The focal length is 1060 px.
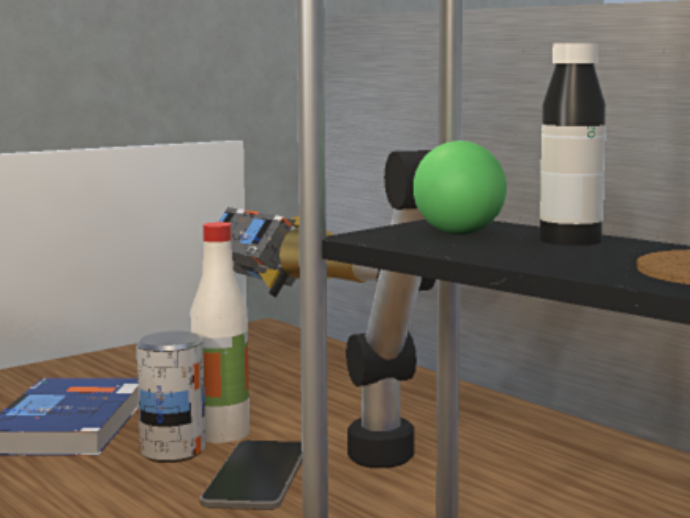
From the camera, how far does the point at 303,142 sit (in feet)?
2.362

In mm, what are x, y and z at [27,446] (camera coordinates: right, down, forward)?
(-325, 192, 1129)

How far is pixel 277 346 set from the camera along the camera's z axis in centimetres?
152.2

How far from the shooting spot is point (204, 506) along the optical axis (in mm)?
987

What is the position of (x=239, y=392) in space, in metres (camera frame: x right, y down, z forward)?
(-0.112, 0.142, 1.150)

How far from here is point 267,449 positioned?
1106mm

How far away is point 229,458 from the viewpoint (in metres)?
1.083

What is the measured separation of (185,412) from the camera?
1.090m

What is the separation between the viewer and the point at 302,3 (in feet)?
2.305

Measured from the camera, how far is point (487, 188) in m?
0.717

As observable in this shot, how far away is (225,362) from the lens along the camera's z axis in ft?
3.726
